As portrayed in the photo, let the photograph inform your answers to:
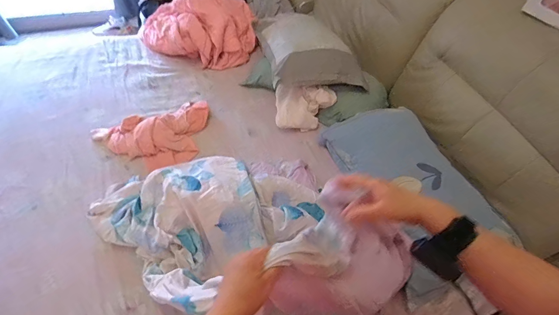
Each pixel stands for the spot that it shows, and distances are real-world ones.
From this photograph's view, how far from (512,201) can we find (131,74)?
1780 mm

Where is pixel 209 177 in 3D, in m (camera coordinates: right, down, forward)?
(-0.242, 0.068, 1.079)

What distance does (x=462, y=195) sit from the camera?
1163 millimetres

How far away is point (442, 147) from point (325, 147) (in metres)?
0.47

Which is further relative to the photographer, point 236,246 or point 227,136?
point 227,136

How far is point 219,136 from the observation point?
134.5 centimetres

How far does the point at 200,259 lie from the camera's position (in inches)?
37.12

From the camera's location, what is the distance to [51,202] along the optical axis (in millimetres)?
1106

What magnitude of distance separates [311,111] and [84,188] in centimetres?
94.7

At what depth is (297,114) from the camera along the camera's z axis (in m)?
1.34

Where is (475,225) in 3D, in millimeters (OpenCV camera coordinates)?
(284, 98, 434)

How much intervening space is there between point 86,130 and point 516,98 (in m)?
1.76

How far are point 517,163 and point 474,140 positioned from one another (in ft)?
0.51

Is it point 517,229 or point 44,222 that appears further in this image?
point 517,229

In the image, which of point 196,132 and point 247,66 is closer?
point 196,132

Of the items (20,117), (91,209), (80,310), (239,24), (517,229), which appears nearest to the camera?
(80,310)

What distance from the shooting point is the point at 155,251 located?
3.046ft

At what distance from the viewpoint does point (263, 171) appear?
3.777ft

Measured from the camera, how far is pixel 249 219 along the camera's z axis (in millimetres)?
980

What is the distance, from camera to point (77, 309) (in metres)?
0.91

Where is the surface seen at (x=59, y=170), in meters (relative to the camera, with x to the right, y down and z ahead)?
(-0.823, 0.047, 1.183)

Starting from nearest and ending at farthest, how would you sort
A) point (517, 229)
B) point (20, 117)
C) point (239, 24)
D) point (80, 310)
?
1. point (80, 310)
2. point (517, 229)
3. point (20, 117)
4. point (239, 24)

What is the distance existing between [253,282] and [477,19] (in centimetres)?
123.2
